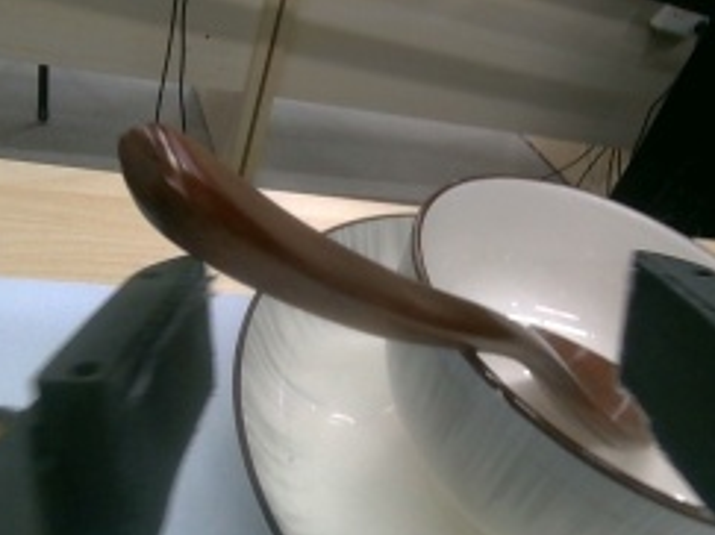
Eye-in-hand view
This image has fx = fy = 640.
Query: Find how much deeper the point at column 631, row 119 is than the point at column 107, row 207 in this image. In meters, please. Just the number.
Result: 1.48
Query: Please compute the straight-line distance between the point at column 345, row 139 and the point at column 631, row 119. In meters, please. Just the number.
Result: 0.79
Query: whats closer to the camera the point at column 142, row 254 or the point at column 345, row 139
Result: point at column 142, row 254
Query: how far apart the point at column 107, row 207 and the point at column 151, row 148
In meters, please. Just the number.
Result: 0.23
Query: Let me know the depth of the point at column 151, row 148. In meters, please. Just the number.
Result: 0.06
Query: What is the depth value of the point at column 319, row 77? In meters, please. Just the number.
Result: 1.38
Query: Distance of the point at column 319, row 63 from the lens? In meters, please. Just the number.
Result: 1.35
